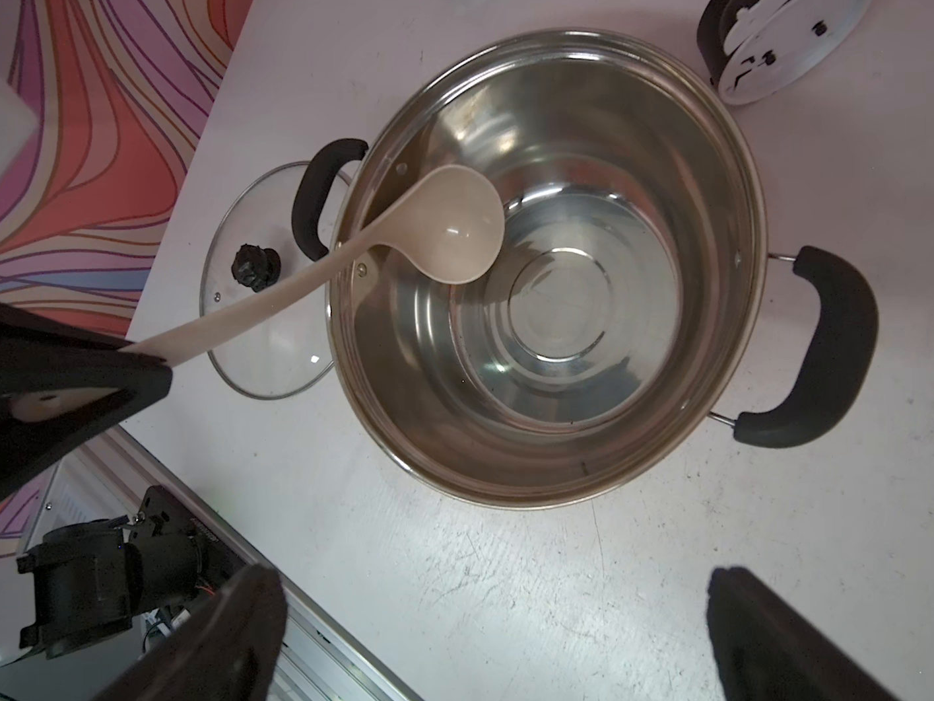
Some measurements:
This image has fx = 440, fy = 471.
Is the round black-and-white clock @ <783, 28> within a radius of 20 inches around the gripper fingertips?
[A] Yes
[B] No
[A]
